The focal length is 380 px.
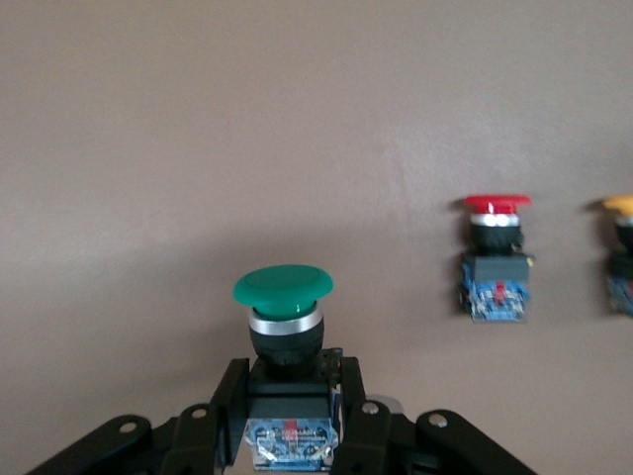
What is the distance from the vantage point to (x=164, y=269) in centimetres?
27.6

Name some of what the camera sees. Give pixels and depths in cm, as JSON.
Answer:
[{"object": "red button", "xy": [495, 255], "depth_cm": 23.5}, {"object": "green button", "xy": [285, 314], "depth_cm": 13.9}]

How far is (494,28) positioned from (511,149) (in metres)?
0.079

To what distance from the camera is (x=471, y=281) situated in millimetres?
236

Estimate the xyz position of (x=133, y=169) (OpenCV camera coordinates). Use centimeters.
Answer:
(-13.3, -4.9, 27.2)

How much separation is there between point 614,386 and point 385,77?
0.851 ft

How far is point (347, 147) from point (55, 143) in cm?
21.1

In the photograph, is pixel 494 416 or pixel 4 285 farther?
pixel 4 285

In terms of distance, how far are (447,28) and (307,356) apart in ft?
0.741

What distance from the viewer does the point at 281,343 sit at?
0.140 metres

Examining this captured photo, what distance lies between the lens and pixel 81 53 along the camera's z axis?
268 mm

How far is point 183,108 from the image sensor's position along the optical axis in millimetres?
265

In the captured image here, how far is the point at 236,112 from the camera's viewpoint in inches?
10.32

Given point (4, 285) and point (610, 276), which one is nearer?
point (610, 276)

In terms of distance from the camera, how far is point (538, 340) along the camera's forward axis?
25.9cm

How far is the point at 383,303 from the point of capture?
0.868ft

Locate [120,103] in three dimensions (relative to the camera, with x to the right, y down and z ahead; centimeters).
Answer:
(-14.0, -9.6, 26.8)

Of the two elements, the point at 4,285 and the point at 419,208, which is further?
the point at 4,285
